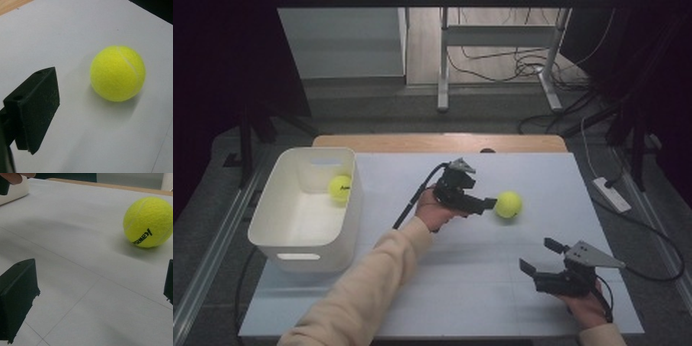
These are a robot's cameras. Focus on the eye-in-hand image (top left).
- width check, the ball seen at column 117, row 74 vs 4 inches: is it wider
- No.
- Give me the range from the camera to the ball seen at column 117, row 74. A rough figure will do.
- Roughly 7 inches from the viewpoint.
